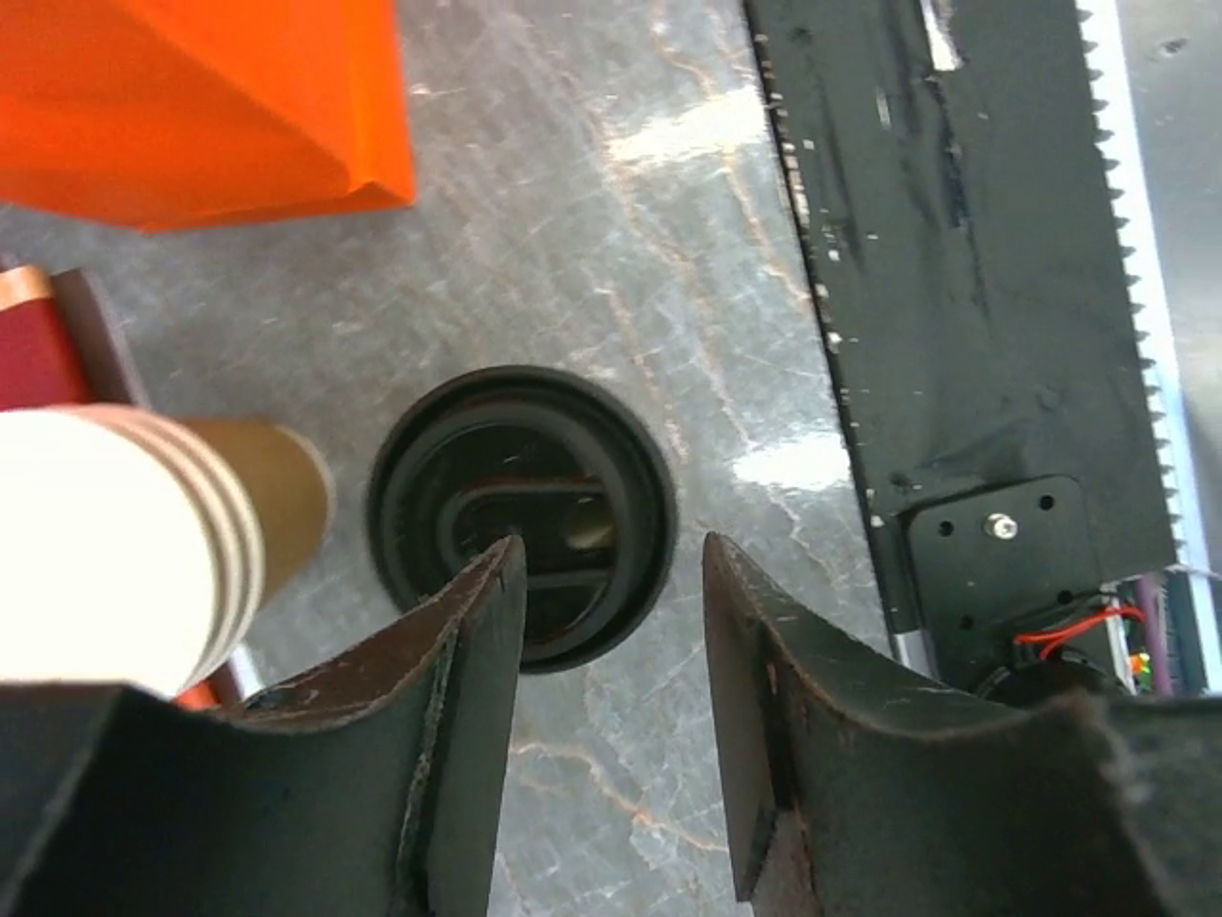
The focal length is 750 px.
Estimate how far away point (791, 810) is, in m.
0.073
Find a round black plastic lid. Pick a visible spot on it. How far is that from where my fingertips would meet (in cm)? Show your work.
Where the fingertips would meet: pixel (613, 555), depth ≈ 14.9 cm
Round black plastic lid: pixel (510, 449), depth ≈ 19.8 cm
Forward = object depth - fingertip depth = 19.8 - 14.9 = 4.9 cm
Right of the fingertips ≈ -2.8 cm
Down from the fingertips ≈ -2.2 cm
Total distance = √(forward² + right² + down²) = √(4.9² + (-2.8)² + (-2.2)²) = 6.1 cm
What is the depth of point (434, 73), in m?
0.282
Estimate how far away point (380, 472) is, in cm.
20.6
